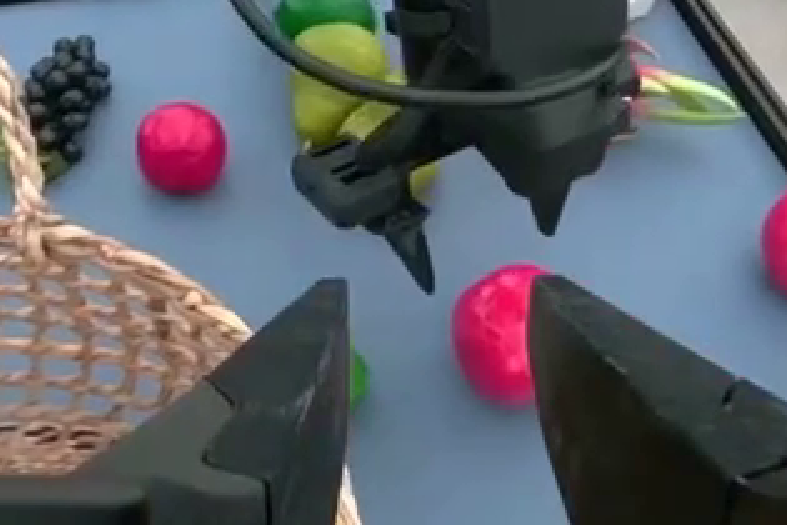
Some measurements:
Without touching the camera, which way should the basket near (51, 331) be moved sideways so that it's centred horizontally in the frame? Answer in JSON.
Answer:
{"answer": "right"}
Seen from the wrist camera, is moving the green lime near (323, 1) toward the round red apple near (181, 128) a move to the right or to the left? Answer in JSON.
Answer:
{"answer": "left"}
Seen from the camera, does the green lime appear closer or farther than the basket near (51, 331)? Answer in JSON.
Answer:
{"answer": "farther"}
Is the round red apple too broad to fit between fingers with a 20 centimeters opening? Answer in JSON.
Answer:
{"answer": false}
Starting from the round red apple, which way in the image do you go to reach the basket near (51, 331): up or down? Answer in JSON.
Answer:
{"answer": "down"}
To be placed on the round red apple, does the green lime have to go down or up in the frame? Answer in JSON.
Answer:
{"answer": "down"}
